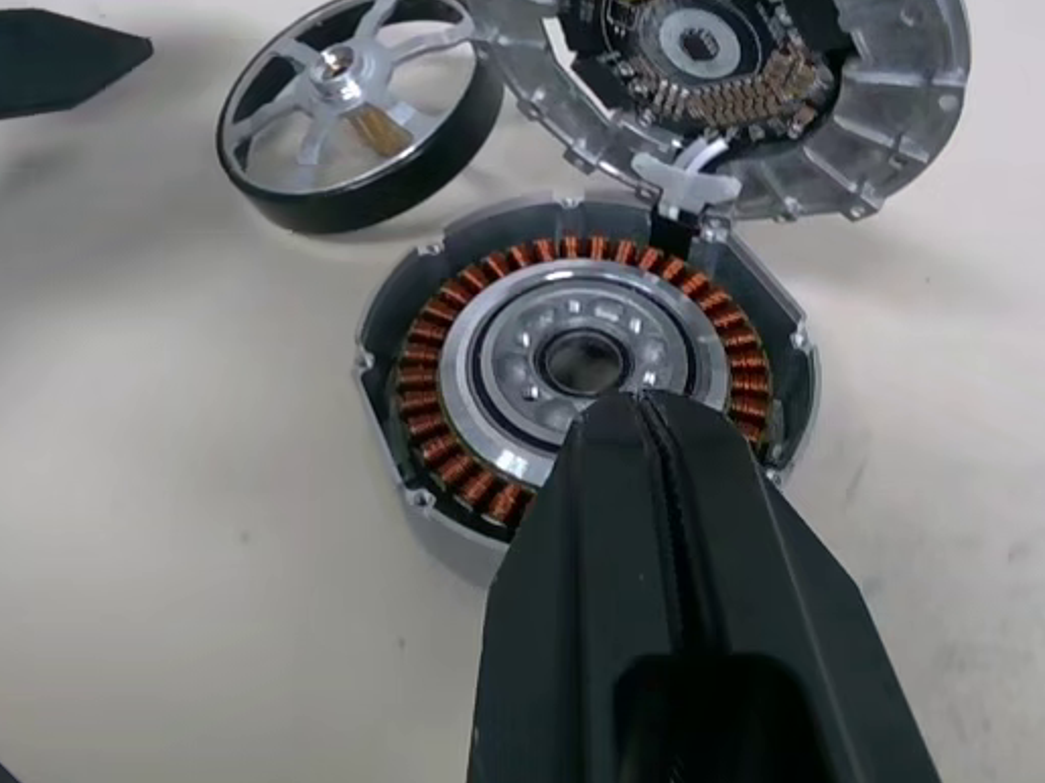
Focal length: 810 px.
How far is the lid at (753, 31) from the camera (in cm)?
14.6
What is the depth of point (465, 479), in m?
0.154
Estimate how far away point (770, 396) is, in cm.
16.5
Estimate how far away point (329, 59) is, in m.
0.222
